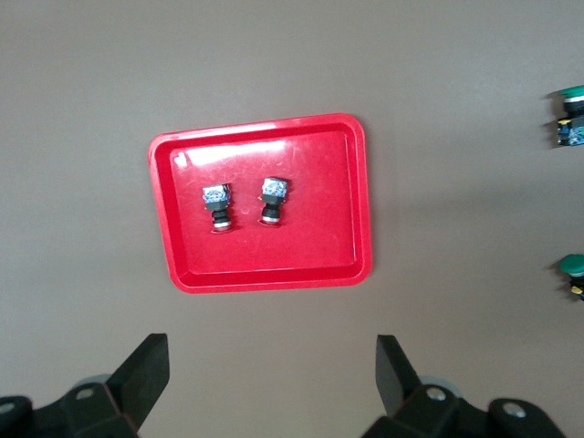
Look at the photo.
[request] Determine whether the red tray at 319,248 is narrower than 0.14 metres.
[reply] No.
[request] camera to the red tray at 319,248 distance pls
[reply] 0.583 metres.
